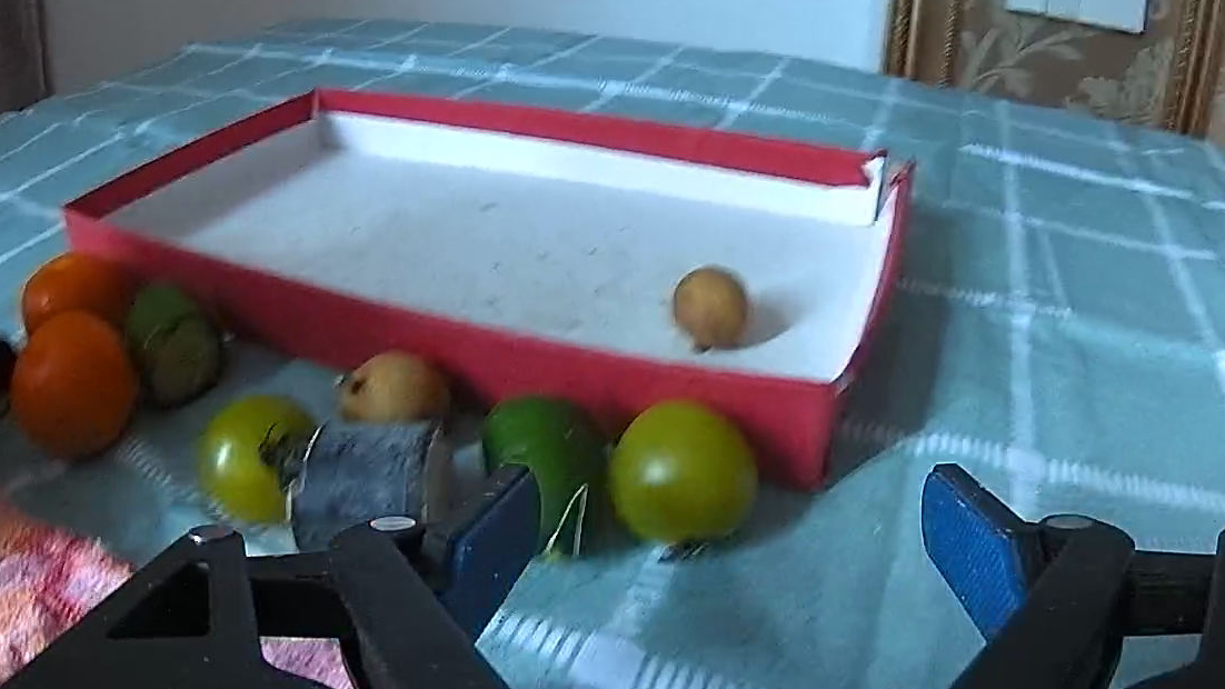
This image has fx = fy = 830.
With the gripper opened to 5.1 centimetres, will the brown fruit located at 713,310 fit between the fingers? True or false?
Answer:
true
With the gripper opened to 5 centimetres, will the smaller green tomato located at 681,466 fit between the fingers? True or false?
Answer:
true
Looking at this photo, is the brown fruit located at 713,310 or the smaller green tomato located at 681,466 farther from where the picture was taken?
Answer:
The brown fruit.
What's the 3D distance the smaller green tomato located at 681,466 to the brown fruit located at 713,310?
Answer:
My estimate is 8.9 centimetres.
